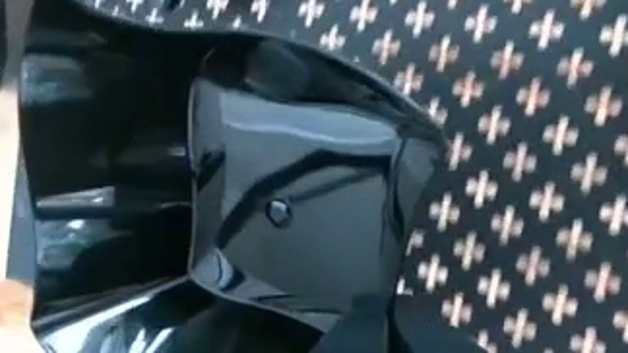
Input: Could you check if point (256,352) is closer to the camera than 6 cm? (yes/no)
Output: No
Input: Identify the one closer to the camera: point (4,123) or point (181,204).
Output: Point (181,204)
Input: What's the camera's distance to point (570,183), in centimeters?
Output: 14.6 cm
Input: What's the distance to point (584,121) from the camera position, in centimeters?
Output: 14.5 cm
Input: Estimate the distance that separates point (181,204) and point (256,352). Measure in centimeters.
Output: 3.6 cm
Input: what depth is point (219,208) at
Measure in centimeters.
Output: 13.6 cm
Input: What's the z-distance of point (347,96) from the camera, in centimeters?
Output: 12.5 cm
